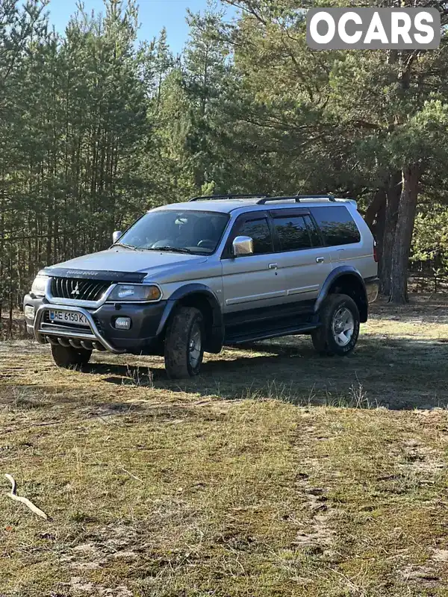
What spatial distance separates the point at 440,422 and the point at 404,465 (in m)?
1.47

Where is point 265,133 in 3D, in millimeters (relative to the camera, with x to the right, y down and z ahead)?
(1183, -4702, 20891)

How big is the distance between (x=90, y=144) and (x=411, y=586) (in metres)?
28.5

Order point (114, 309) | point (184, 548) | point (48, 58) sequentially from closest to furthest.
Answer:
1. point (184, 548)
2. point (114, 309)
3. point (48, 58)

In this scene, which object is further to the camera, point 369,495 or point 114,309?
point 114,309

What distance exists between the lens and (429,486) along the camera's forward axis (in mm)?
4645

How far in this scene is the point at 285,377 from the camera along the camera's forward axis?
28.0ft

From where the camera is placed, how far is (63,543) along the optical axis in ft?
12.2

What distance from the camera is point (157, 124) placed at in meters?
31.2

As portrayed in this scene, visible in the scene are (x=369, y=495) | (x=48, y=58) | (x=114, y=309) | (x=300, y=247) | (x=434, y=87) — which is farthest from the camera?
(x=48, y=58)

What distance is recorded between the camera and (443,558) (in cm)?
359

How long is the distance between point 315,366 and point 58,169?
22828 mm

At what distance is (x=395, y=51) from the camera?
1983 centimetres

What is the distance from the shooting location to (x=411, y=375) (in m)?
8.91

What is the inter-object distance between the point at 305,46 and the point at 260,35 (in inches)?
98.7

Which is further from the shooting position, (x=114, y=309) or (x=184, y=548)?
(x=114, y=309)

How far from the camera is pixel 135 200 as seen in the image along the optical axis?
30.1m

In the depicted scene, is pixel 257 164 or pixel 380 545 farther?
pixel 257 164

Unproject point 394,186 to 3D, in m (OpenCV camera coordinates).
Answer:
(5.40, -3.54, 23.17)

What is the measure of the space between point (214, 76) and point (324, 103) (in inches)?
656

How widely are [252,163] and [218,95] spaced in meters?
2.70

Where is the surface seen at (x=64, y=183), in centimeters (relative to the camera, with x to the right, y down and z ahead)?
(-584, -422, 2678)

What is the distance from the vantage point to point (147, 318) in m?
7.61
